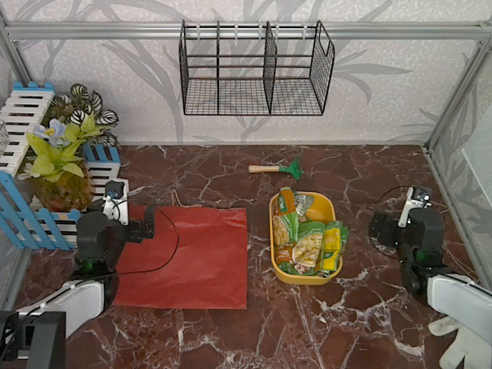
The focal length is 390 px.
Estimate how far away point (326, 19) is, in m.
0.97
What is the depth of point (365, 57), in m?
1.05
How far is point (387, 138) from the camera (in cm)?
127.8
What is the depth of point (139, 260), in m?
0.95
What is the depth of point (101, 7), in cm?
93.9
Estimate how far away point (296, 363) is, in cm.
82.7
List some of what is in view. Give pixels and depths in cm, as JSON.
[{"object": "potted artificial plant", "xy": [61, 168], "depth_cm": 85.0}, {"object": "black wire basket", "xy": [226, 68], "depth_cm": 106.3}]
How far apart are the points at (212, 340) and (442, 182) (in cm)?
83.5
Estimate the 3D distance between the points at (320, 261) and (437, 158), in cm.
64.4
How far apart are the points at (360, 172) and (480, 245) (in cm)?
36.5
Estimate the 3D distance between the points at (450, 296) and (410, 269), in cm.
10.7
